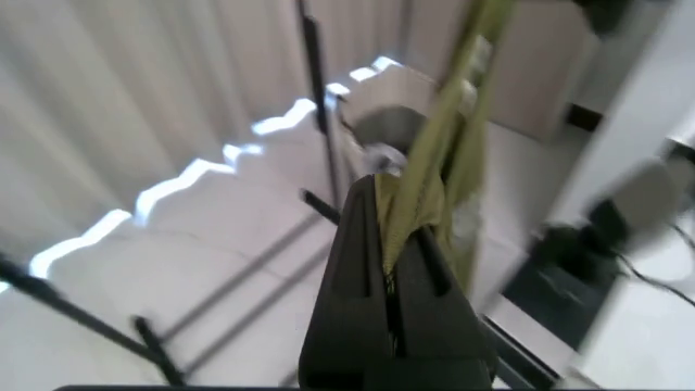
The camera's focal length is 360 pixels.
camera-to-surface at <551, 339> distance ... 22.3 in
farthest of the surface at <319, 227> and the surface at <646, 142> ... The surface at <319, 227>
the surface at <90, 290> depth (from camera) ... 47.7 in
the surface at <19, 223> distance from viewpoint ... 46.5 in
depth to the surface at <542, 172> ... 56.0 in
